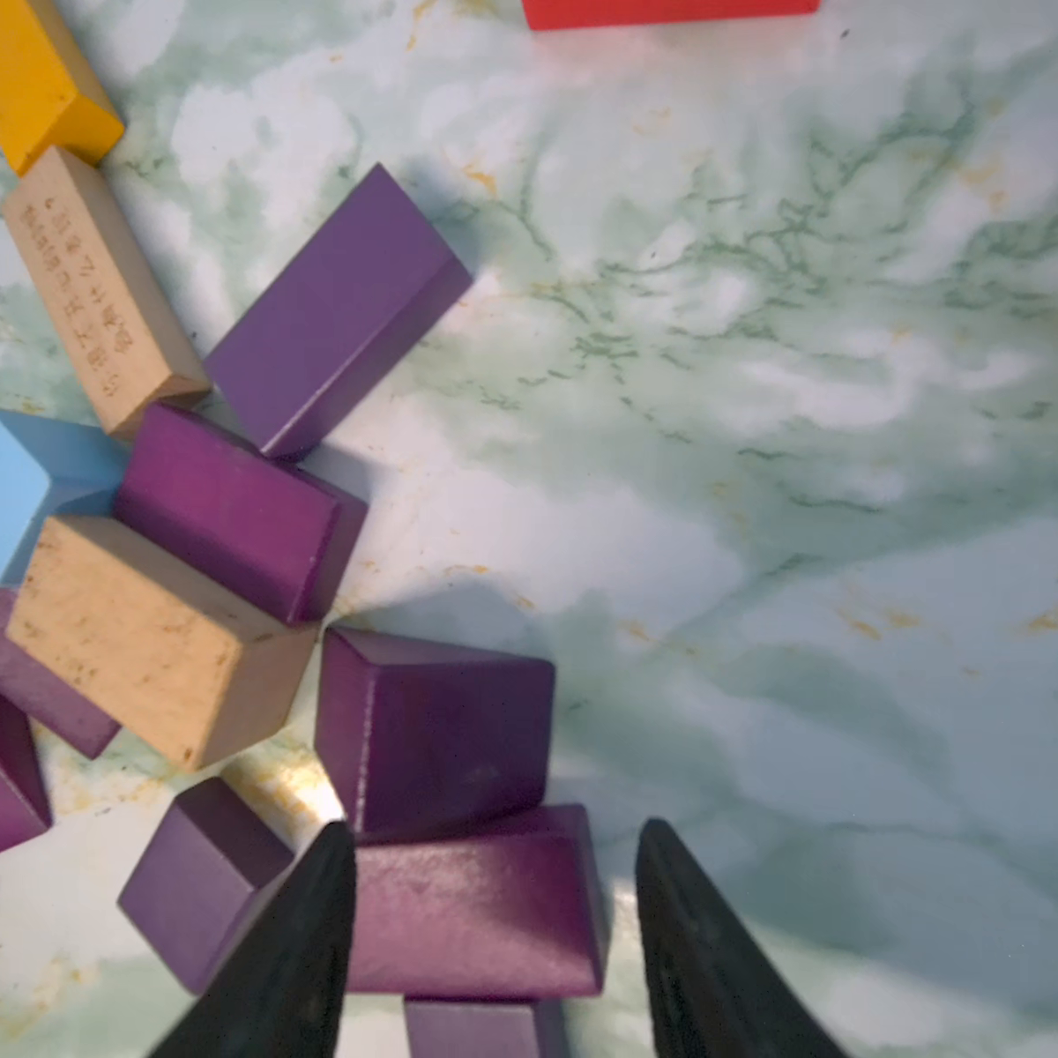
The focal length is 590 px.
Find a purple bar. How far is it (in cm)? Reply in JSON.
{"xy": [243, 516], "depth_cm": 13.5}
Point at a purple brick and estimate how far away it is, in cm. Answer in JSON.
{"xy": [372, 280], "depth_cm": 13.0}
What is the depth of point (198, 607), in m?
0.121
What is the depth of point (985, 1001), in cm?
10.4
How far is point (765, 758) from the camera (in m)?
0.116
